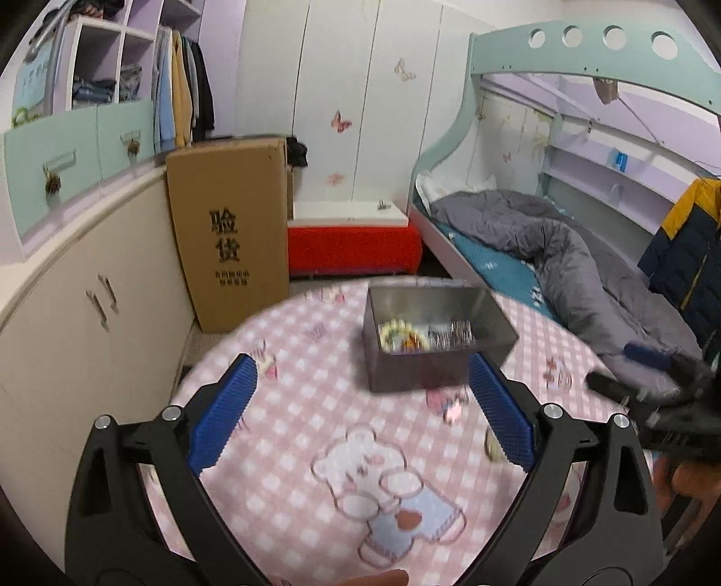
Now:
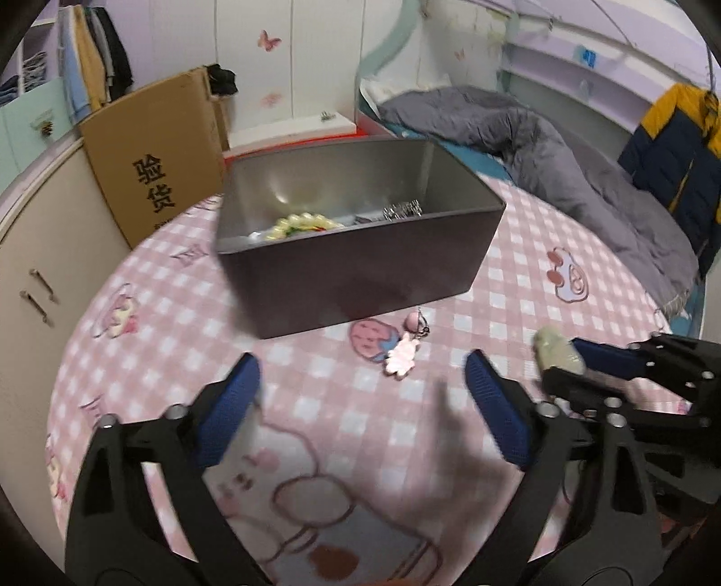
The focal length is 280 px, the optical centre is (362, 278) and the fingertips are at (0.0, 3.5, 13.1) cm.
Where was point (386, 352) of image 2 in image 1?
[445, 409]
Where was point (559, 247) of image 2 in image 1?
[556, 356]
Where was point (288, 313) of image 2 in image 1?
[392, 383]
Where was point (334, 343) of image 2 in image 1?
[417, 403]
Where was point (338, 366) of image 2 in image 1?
[419, 415]
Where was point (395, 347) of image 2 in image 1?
[450, 407]
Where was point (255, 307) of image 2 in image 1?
[377, 379]
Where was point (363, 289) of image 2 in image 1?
[434, 374]
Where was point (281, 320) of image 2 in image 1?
[388, 386]
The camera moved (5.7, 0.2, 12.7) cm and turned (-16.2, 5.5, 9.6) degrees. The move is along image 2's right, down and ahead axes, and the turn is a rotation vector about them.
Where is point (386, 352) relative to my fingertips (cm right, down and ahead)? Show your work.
Match in image 1: (445, 409)
Lens distortion: too large to triangulate
Estimated depth ≈ 14.7 cm
Right of the camera = (x − centre x) × depth / focal length = (386 − 362) × 14.7 / 280 = 1.3 cm
Down from the camera = (y − centre y) × depth / focal length = (352 − 278) × 14.7 / 280 = 3.9 cm
Offset = (right, down, depth) − fingertips = (1.3, 3.9, 14.7) − (0.0, 3.5, 13.1) = (1.3, 0.4, 1.6) cm
Is that point where the fingertips would close? maybe
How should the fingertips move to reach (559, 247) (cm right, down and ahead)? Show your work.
Match in image 1: (556, 356)
Lens distortion: too large to triangulate
Estimated depth ≈ 21.3 cm
Right of the camera ≈ 18.4 cm
Down from the camera ≈ -2.9 cm
Offset = (right, down, depth) − fingertips = (18.4, -2.9, 21.3) − (0.0, 3.5, 13.1) = (18.4, -6.4, 8.2) cm
Is that point where the fingertips would close? no
